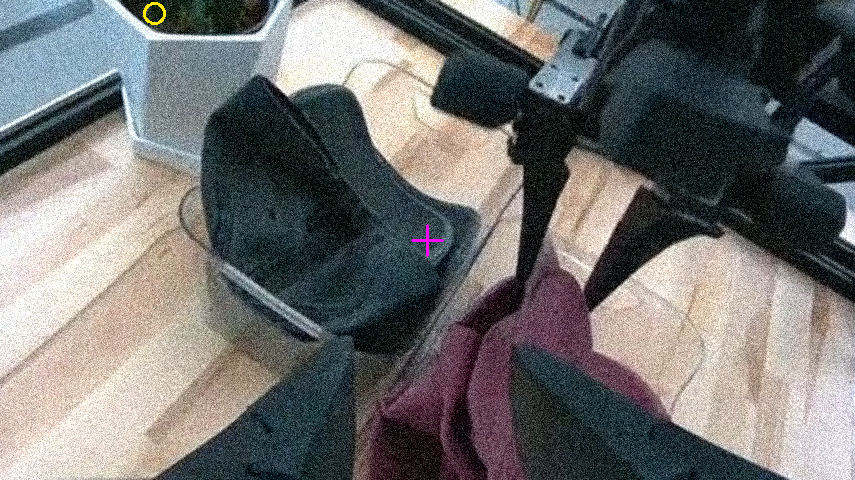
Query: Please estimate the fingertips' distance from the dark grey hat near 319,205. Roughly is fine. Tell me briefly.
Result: 14 inches, roughly.
